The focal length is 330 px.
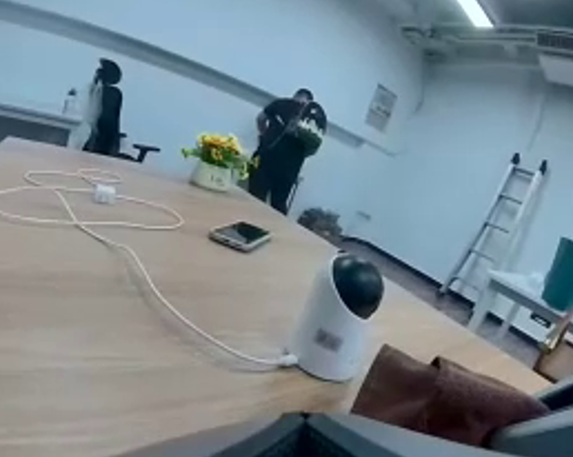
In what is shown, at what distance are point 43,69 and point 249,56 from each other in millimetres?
1890

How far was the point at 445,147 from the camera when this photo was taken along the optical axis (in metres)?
4.199

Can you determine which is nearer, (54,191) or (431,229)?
(54,191)

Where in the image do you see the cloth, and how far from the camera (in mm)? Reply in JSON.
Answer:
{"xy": [449, 398], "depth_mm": 165}

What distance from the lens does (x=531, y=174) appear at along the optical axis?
326.1 centimetres

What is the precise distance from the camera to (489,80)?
381.2 cm

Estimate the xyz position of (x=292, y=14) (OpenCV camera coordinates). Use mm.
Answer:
(43, -2241, 3203)

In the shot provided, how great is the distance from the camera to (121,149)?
2958 mm

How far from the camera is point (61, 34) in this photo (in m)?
2.320

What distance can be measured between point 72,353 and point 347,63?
13.831 ft

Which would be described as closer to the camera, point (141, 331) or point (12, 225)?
point (141, 331)

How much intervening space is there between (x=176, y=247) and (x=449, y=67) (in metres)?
5.088

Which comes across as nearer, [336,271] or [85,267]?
[336,271]

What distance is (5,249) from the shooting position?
0.309 m

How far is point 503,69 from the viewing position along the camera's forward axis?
3.683 metres

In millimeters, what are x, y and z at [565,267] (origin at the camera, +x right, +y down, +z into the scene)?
(1173, 148, 1152)

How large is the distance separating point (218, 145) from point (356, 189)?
3.838 m

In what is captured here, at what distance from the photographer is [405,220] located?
449.1cm
